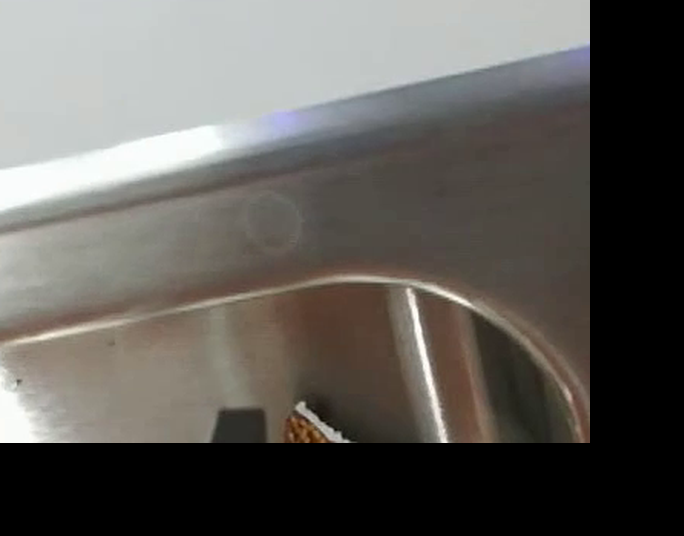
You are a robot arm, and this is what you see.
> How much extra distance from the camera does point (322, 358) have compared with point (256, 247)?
Just about 4.7 inches.
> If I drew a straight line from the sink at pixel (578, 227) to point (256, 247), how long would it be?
Around 2.5 inches.
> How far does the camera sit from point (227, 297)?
Point (227, 297) sits about 8.9 inches away.
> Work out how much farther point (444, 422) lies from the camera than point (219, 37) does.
Point (444, 422) is 4.5 inches farther back.
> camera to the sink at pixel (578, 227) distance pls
Around 8.4 inches.
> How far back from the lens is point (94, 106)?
Around 8.8 inches.
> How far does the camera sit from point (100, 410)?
Approximately 14.2 inches.
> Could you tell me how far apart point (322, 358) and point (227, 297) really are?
Estimated: 4.7 inches.
